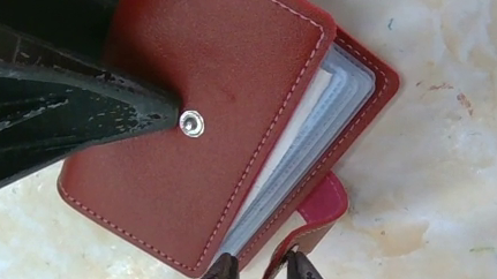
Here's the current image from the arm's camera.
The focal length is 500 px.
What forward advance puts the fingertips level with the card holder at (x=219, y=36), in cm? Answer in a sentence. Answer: Measured along the approach axis, the fingertips are short of the card holder at (x=219, y=36) by 4.3 cm.
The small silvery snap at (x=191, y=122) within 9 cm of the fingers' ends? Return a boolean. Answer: True
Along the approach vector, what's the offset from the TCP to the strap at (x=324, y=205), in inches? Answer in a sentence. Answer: In the gripper's forward direction, the gap from the tips to the strap at (x=324, y=205) measures 1.2 in.
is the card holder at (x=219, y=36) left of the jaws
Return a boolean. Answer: True
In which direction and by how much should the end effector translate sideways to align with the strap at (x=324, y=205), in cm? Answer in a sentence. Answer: The lateral shift required before the jaws line up with the strap at (x=324, y=205) is 2.1 cm to the right.
